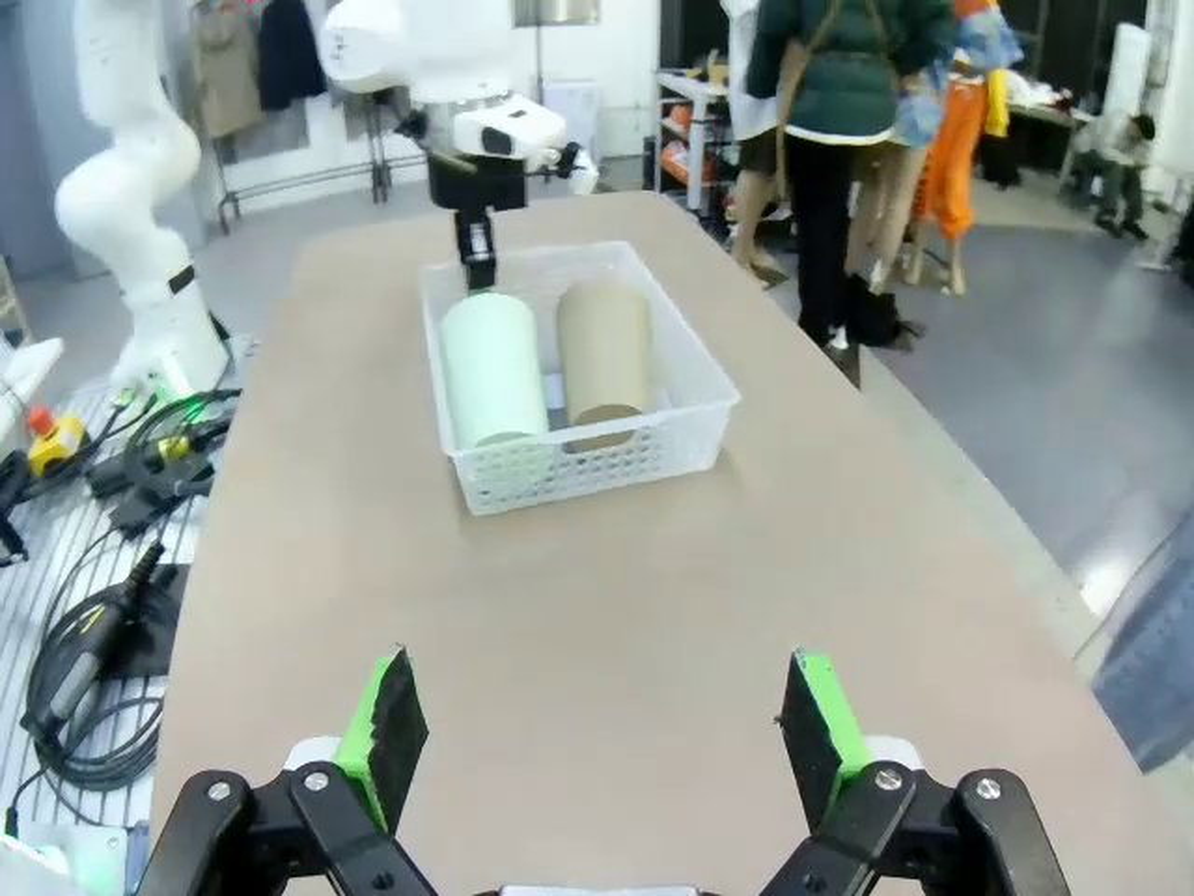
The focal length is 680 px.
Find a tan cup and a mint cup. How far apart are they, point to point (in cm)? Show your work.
Tan cup: pixel (605, 344), depth: about 51.5 cm
Mint cup: pixel (491, 363), depth: about 50.0 cm
Difference in the image plane: about 8.7 cm
Depth difference = 51.5 - 50.0 = 1.5 cm
Total distance = sqrt(difference in the image plane^2 + depth difference^2) = sqrt(8.7^2 + 1.5^2) = 8.8 cm
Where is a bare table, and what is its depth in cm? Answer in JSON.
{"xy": [616, 615], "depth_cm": 42.7}
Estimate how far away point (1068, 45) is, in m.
3.584
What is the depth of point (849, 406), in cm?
58.9
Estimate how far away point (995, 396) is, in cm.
206.9
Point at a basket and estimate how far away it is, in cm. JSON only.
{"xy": [577, 469], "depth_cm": 48.5}
